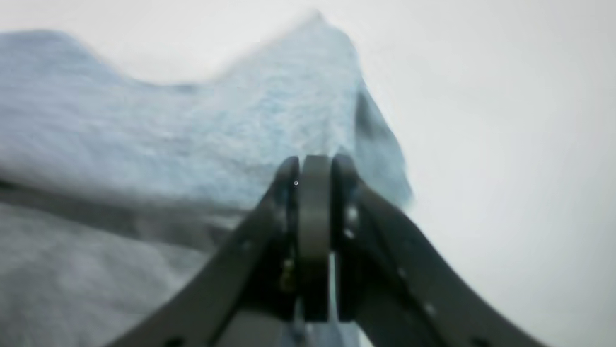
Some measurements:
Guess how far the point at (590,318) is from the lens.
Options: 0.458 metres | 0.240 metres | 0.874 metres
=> 0.240 metres
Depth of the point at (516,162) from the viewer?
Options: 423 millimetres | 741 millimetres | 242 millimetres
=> 242 millimetres
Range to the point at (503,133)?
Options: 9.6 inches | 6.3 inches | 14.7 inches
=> 9.6 inches
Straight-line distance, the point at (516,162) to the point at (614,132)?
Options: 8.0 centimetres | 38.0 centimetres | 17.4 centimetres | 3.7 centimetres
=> 8.0 centimetres
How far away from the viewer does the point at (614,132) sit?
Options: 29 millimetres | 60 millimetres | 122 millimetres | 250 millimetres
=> 250 millimetres
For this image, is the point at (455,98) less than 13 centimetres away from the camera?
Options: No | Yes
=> No
